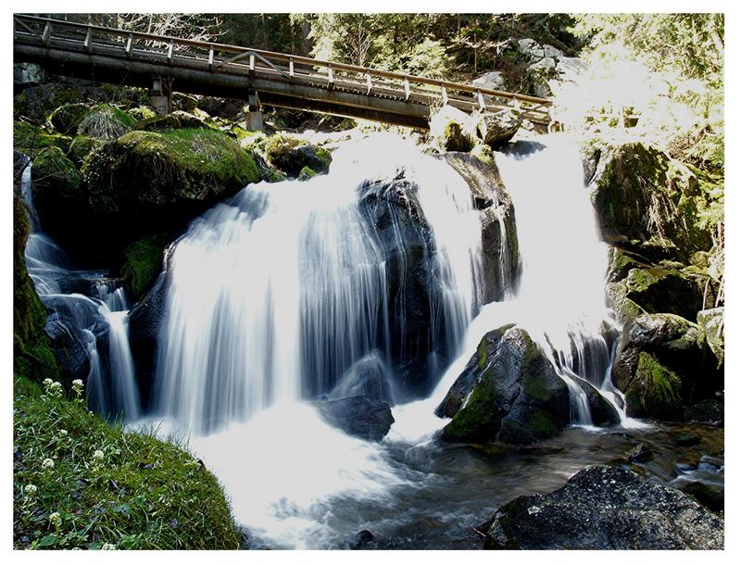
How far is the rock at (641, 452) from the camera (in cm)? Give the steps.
Edge pixels: (627, 456), (653, 456)
True size ≈ 23.0 cm
Size in the image = 653 - 627 = 26 px
Focal length ≈ 530 px
Depth = focal length · true size / size in the image = 530 · 23.0 / 26 = 468.8 cm
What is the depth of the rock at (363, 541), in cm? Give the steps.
Edge pixels: (369, 530), (350, 549)
True size ≈ 17.0 cm
Size in the image = √((369 - 350)² + (549 - 530)²) = 27 px
Depth = focal length · true size / size in the image = 530 · 17.0 / 27 = 333.7 cm
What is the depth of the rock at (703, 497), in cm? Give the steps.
Edge pixels: (683, 485), (723, 512)
True size ≈ 34.7 cm
Size in the image = √((723 - 683)² + (512 - 485)²) = 48 px
Depth = focal length · true size / size in the image = 530 · 34.7 / 48 = 383.1 cm
